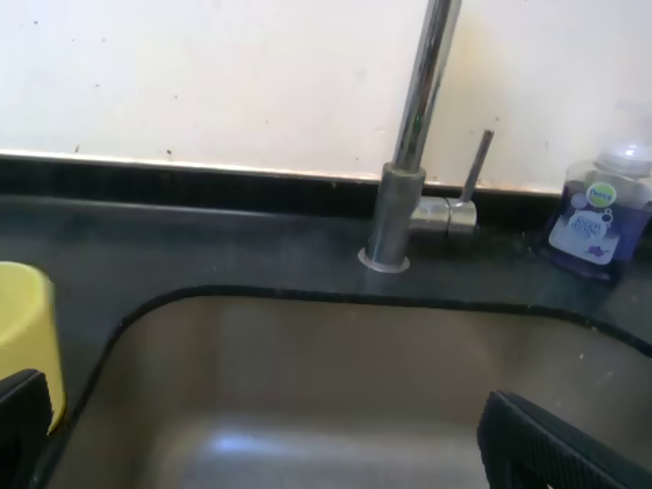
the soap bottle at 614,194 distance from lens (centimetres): 41
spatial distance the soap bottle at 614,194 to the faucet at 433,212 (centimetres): 18
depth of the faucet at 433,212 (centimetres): 40
